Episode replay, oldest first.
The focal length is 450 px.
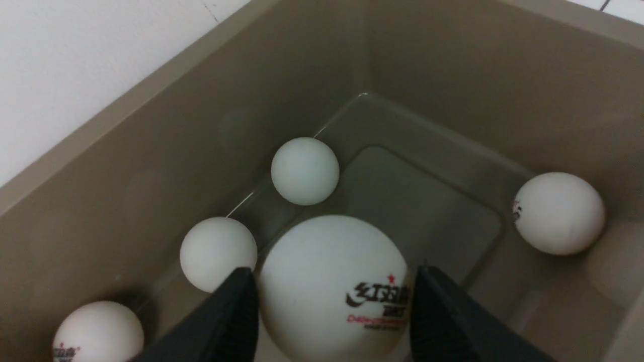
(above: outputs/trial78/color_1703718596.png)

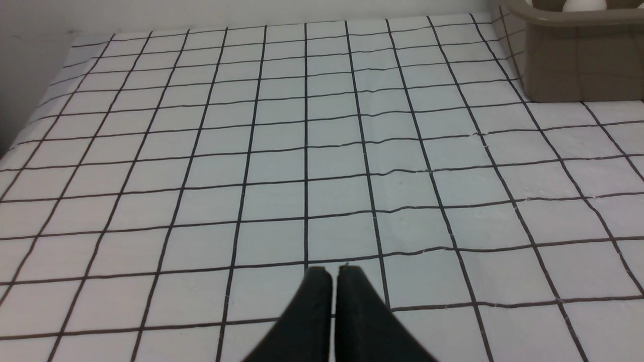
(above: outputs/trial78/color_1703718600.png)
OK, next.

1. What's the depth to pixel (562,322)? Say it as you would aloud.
twenty-four centimetres
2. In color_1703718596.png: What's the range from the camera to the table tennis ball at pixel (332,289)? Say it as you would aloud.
ten centimetres
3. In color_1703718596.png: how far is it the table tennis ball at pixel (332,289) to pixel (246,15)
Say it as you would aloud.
twenty centimetres
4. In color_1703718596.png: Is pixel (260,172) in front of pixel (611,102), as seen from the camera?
no
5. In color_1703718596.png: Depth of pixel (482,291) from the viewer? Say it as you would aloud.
twenty-four centimetres
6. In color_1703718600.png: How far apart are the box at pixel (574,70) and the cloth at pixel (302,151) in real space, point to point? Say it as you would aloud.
twenty-two centimetres
